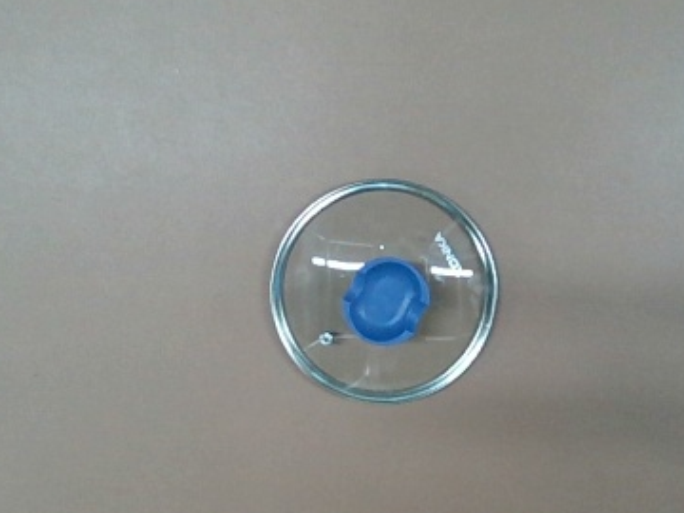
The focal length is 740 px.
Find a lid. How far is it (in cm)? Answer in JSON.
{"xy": [384, 272], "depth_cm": 51.3}
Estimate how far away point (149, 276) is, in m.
0.565
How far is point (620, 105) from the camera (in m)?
0.545
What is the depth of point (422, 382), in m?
0.583
